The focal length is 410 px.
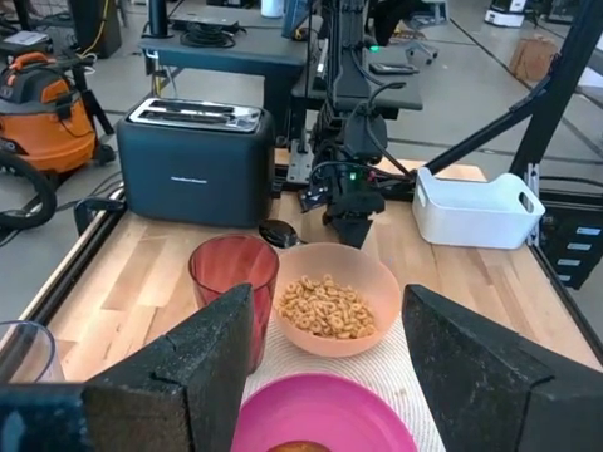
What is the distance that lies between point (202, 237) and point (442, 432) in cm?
62.5

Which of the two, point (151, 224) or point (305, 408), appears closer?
point (305, 408)

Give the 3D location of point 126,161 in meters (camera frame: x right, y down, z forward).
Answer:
(-0.276, -0.101, 0.633)

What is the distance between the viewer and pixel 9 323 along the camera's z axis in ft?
1.096

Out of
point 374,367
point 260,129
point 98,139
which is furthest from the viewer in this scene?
point 98,139

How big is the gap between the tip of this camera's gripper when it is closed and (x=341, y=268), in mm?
484

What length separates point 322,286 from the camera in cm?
57.6

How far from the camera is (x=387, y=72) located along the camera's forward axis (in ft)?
4.136

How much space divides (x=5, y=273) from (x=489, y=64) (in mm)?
5243

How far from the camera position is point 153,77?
1.175m

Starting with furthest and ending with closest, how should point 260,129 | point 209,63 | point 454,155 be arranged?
point 209,63 > point 454,155 > point 260,129

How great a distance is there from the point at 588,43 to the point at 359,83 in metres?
0.360

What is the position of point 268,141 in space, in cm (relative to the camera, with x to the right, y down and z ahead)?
(-5.2, -13.2, 63.4)

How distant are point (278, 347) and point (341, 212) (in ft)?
0.704

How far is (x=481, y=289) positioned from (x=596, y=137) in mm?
3469

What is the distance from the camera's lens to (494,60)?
505.0 cm

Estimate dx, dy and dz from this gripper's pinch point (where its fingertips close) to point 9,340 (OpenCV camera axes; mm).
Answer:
(-251, 76, 220)

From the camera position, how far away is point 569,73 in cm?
66.5

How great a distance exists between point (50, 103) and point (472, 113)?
126.81 inches

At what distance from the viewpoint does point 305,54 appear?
1115 millimetres

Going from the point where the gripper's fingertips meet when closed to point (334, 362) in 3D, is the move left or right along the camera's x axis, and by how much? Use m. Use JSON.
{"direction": "right", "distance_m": 0.034}

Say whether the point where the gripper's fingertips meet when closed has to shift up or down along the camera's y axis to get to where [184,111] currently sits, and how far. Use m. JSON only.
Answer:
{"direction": "up", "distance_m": 0.204}

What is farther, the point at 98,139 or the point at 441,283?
the point at 98,139

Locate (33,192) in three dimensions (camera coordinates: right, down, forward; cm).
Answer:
(-143.1, -17.7, 212.5)

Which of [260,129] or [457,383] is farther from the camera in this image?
[260,129]

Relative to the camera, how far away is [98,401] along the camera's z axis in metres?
0.037

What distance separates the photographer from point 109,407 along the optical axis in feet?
0.127
